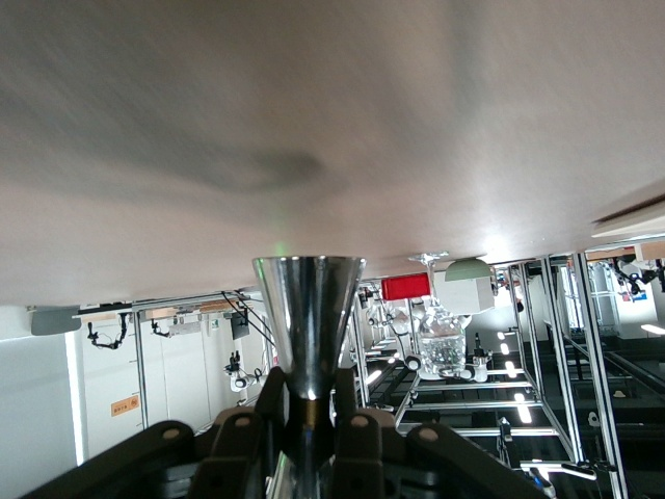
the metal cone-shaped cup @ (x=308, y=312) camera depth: 13.0 centimetres
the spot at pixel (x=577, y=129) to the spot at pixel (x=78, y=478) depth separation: 3.4 centimetres
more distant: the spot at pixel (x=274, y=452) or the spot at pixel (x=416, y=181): the spot at pixel (x=416, y=181)
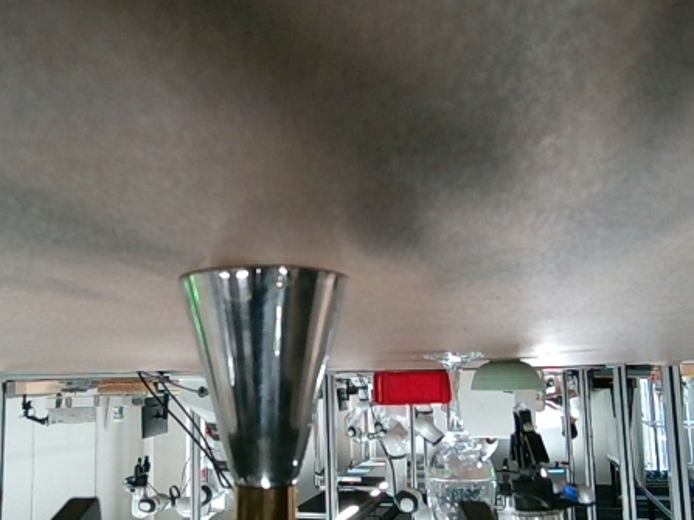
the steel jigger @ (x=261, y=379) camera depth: 13.2 centimetres
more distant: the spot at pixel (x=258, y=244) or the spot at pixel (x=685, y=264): the spot at pixel (x=685, y=264)
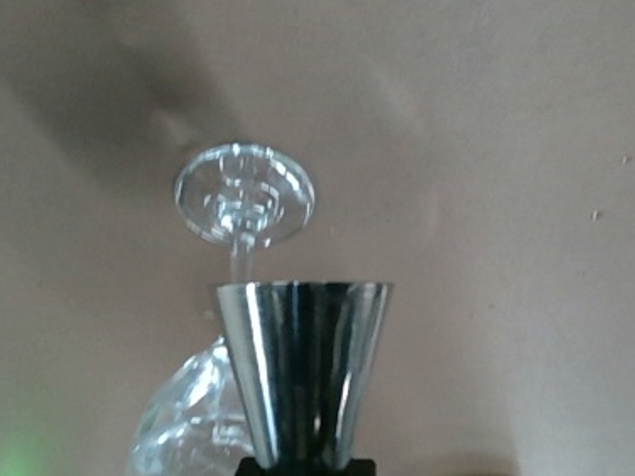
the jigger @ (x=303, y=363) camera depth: 12.4 centimetres
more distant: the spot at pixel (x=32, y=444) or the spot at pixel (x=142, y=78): the spot at pixel (x=32, y=444)
